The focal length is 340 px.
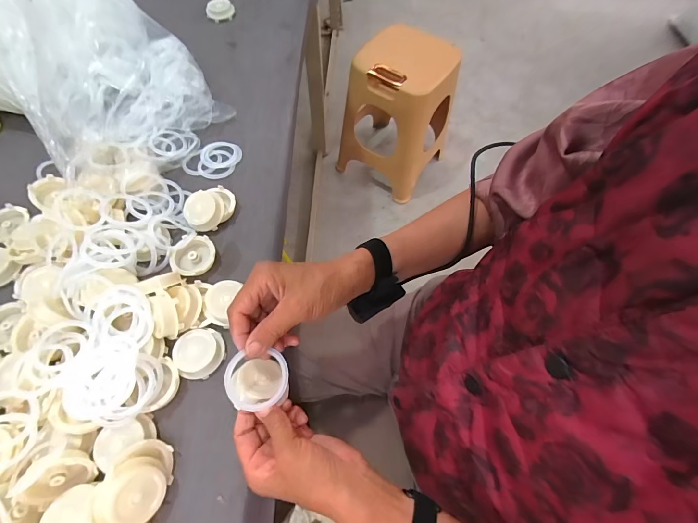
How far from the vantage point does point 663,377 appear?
169 millimetres

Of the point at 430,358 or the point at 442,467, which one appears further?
the point at 430,358

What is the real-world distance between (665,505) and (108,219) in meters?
0.552

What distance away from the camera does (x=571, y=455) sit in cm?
20.2

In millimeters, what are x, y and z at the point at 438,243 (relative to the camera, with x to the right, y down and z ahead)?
(102, -20, 384)

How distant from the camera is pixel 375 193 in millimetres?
1406

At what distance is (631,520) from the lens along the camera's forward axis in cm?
17.5

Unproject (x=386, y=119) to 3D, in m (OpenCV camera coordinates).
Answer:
(0.169, -0.644, 1.541)

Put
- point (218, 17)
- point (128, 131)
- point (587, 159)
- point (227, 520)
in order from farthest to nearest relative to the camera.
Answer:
point (218, 17) → point (128, 131) → point (227, 520) → point (587, 159)

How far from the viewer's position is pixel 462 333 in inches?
12.95

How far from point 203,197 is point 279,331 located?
0.851 ft

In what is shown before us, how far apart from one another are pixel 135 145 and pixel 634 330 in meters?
0.633

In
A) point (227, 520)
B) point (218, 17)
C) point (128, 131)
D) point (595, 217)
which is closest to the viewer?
point (595, 217)

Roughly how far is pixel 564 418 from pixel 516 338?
6.4 cm

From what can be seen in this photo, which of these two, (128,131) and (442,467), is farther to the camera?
(128,131)

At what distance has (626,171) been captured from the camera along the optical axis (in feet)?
0.681

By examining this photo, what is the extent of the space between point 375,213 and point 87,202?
3.311 ft

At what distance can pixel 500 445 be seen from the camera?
0.260 metres

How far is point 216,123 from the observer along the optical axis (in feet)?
1.874

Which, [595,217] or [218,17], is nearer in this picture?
[595,217]

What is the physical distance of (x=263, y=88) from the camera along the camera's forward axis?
61.2cm

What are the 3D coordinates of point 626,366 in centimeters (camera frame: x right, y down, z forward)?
(14.8, 5.6, 18.1)

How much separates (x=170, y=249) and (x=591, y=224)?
45.9 cm
